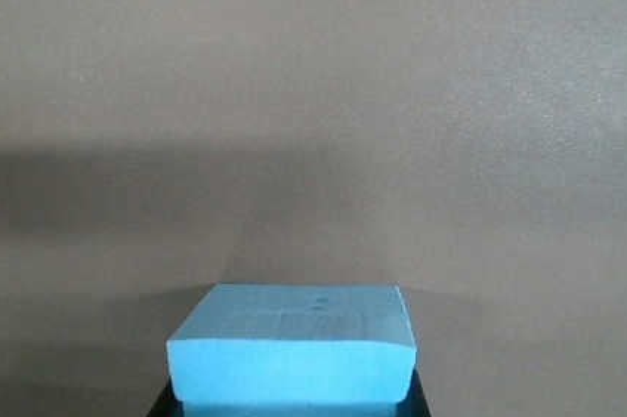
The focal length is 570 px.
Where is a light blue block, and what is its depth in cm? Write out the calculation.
Location: (258, 345)
Endpoints: (167, 345), (414, 345)
Size in pixels = 414 - 167 = 247 px
Actual size ≈ 5.8 cm
Depth = focal length × actual size / size in pixels = 570 × 5.8 / 247 = 13.4 cm
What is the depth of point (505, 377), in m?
0.192
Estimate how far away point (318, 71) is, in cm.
18.6
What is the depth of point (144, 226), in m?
0.193
